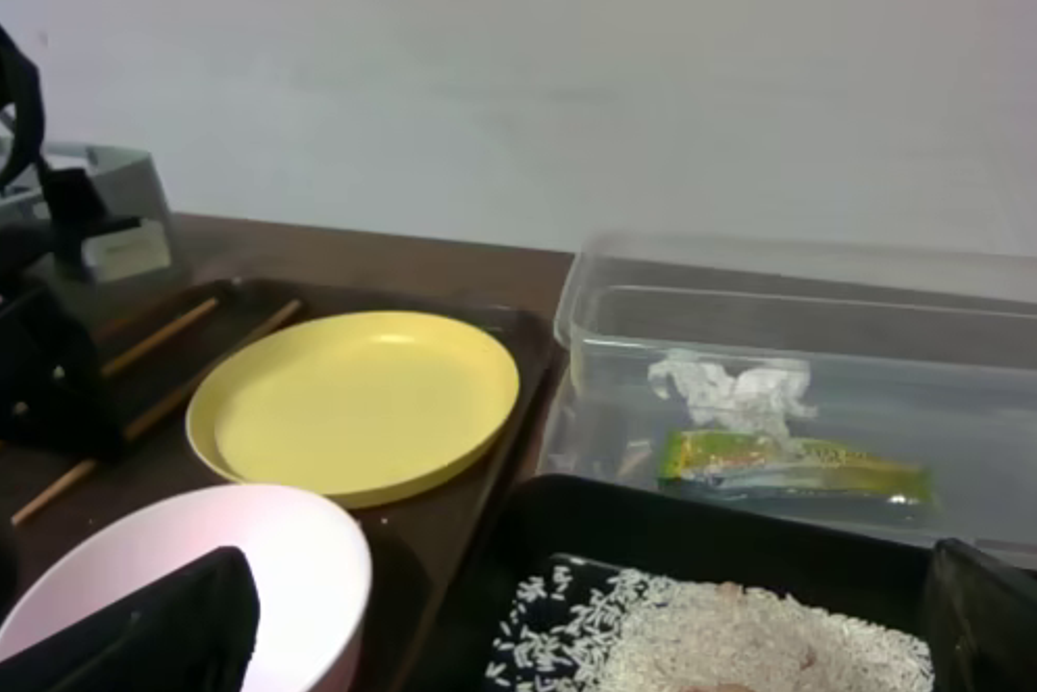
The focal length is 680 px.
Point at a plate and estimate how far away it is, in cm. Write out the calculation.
Location: (357, 405)
Endpoints: (187, 422), (515, 399)
Size in the image = sqrt((515 - 187)^2 + (422 - 399)^2) = 329 px
True size: about 18.0 cm
Distance = focal length * true size / size in the image = 680 * 18.0 / 329 = 37.2 cm
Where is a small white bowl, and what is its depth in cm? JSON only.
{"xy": [296, 536], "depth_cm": 27.0}
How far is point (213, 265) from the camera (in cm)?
58.4
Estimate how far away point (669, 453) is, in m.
0.354
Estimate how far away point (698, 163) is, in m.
0.553
